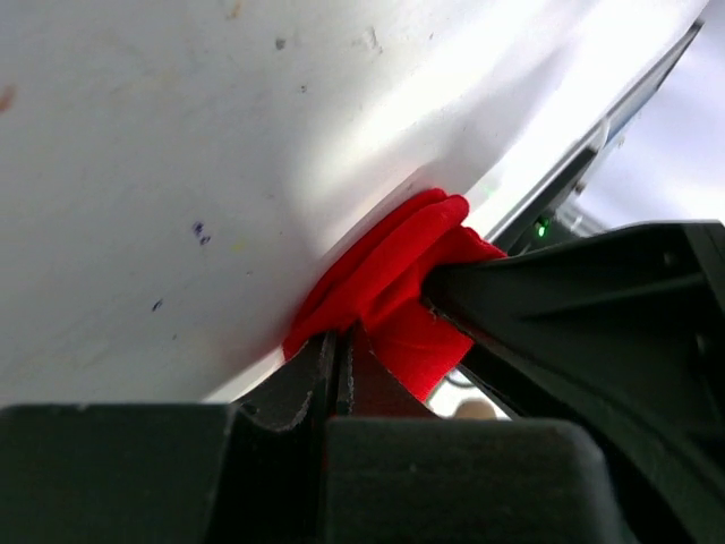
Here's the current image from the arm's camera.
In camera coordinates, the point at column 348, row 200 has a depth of 11 centimetres.
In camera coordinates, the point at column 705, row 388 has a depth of 11 centimetres.
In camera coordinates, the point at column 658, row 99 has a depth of 49 centimetres.
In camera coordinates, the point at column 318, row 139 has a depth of 8 centimetres.
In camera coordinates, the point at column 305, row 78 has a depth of 7 centimetres.
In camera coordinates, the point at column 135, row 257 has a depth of 7 centimetres.
